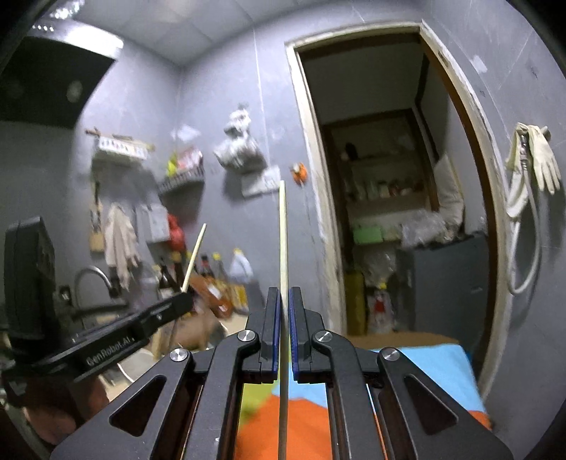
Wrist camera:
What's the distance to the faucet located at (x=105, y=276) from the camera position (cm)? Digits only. 49.5
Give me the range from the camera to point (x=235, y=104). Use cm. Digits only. 89.2
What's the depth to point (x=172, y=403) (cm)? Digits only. 4.5
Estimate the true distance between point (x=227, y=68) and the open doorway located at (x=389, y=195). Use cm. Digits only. 165.5
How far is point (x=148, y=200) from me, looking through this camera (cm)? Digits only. 91.1
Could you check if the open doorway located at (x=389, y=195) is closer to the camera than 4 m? yes
